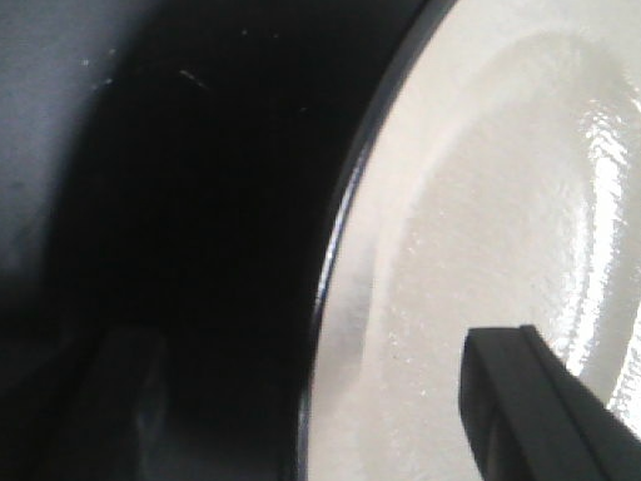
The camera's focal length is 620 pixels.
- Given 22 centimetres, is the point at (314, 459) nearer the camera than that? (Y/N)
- Y.
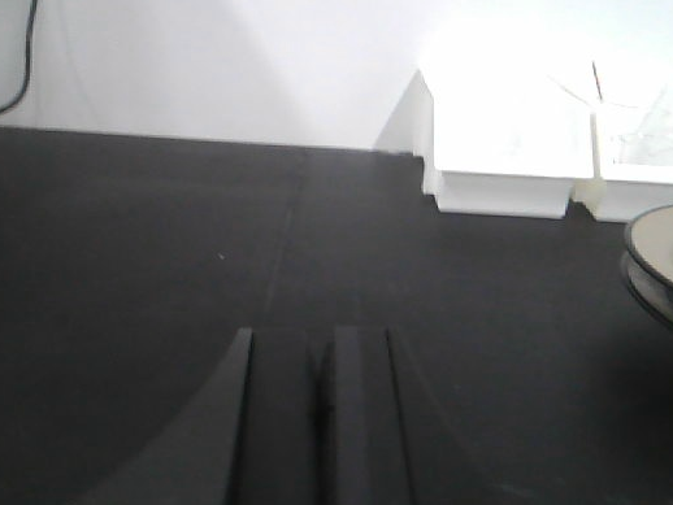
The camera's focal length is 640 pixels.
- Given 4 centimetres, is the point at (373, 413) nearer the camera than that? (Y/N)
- N.
